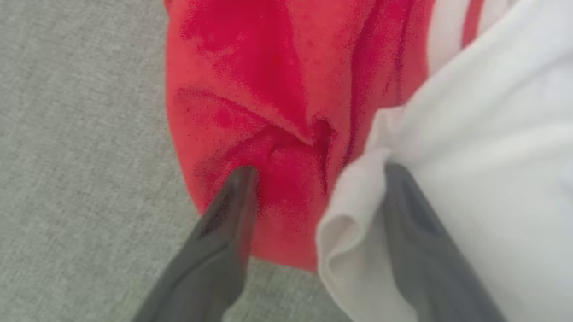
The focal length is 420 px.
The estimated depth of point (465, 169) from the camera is 106 millimeters.
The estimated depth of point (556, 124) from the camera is 102 millimeters.
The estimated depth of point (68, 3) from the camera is 182 millimeters.
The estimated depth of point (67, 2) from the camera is 183 millimeters.
